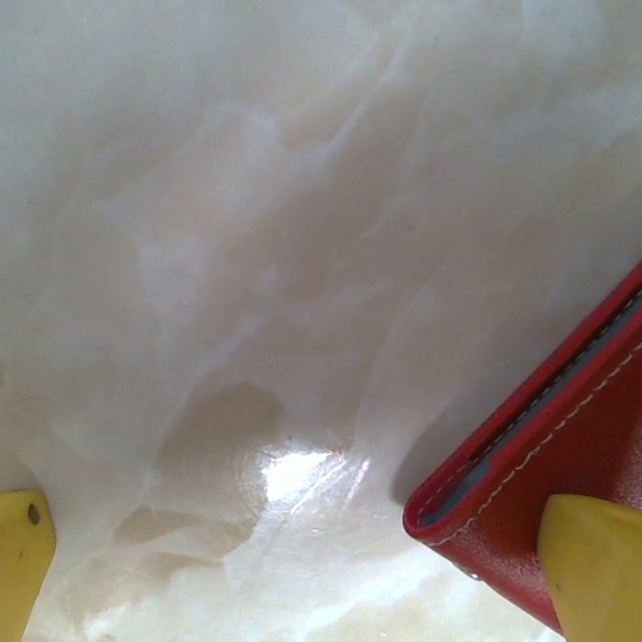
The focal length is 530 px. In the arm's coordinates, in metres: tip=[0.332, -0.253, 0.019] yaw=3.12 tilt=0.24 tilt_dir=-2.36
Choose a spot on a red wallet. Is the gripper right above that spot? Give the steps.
Red wallet: at (617, 420)
Going straight down, the gripper lands at: (288, 499)
Error right in the image ≈ 0.053 m
Error up in the image ≈ 0.020 m
Image right, in the arm's axes = (cos(yaw), sin(yaw)) = (cos(3.12), sin(3.12)) = (-1.000, 0.022)
Image up, in the arm's axes = (-sin(yaw), cos(yaw)) = (-0.022, -1.000)
Move = error right × image right + error up × image up = 0.053 × (-1.000, 0.022) + 0.020 × (-0.022, -1.000) = (-0.053, -0.019) m
New position = tip + move = (0.332, -0.253) + (-0.053, -0.019) = (0.279, -0.272) m
Length of the move = √((-0.053)² + (-0.019)²) = 0.056 m
Lined up (within 0.02 m)? 0.056 ≥ 0.02, so no
